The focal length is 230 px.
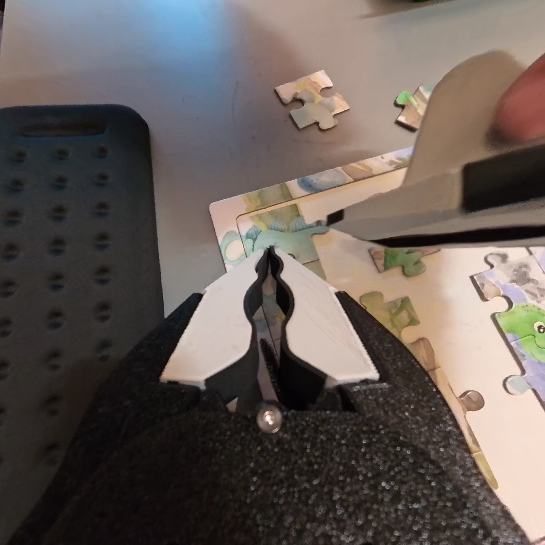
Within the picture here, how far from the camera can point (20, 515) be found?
103 mm

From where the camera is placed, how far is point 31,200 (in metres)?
0.140

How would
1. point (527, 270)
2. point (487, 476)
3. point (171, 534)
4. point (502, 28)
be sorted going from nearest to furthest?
point (171, 534) → point (487, 476) → point (527, 270) → point (502, 28)

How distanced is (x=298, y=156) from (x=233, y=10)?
0.169 meters

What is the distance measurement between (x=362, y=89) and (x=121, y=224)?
0.217 m

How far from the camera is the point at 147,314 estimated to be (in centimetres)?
13.8

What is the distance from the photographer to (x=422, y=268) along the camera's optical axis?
0.157 meters

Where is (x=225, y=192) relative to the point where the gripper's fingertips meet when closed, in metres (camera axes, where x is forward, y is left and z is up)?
(0.018, 0.034, 0.045)

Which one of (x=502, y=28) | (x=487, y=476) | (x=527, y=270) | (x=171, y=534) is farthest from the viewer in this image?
(x=502, y=28)

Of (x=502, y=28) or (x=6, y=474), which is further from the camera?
(x=502, y=28)

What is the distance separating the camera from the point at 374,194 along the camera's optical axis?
0.171 meters

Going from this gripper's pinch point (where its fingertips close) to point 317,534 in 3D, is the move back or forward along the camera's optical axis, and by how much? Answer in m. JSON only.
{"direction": "back", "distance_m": 0.115}

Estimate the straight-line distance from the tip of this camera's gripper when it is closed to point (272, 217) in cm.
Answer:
2.8

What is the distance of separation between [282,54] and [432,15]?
148 millimetres

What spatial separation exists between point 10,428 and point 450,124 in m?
0.230

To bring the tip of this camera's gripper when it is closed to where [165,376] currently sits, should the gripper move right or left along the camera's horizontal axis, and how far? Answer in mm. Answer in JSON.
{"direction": "left", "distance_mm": 29}

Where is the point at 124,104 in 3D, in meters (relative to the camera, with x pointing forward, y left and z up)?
(0.189, 0.122, 0.139)

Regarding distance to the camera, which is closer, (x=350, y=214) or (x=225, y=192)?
(x=350, y=214)

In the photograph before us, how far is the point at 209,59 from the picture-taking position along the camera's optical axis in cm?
20.0

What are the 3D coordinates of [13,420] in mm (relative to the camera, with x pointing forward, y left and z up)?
(111, 126, -72)

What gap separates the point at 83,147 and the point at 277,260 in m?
0.155

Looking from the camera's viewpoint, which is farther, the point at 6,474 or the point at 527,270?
the point at 527,270

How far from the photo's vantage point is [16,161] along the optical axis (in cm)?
14.6

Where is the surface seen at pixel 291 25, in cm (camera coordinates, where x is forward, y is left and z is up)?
(21.0, -1.7, 22.7)

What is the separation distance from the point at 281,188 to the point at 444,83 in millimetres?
105

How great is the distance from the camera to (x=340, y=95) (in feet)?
0.627

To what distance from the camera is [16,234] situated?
13.4 cm
